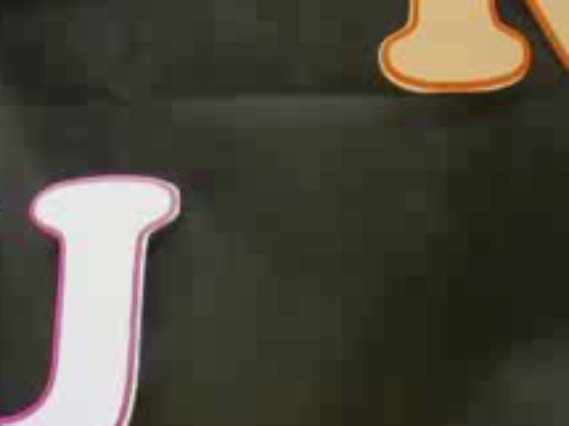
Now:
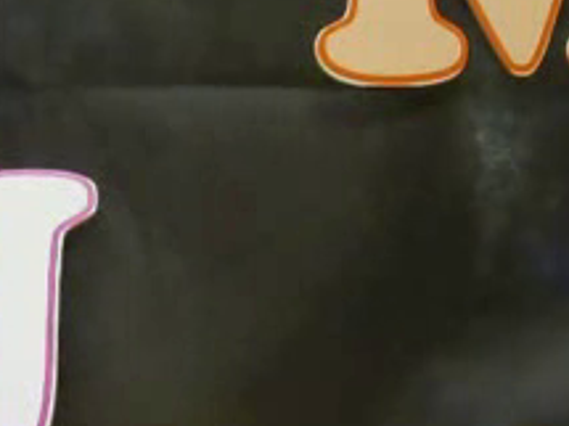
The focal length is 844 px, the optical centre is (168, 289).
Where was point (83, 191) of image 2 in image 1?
[165, 196]
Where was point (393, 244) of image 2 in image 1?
[464, 246]
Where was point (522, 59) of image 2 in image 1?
out of view
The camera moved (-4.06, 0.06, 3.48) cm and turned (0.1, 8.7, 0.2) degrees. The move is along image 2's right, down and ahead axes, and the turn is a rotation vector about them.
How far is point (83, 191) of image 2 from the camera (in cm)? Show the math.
Same point in image 1: (165, 196)
Lens distortion: too large to triangulate
Depth by eye ≈ 68.7 cm
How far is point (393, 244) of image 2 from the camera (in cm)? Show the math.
Same point in image 1: (464, 246)
Lens distortion: too large to triangulate
Depth by eye ≈ 67.2 cm
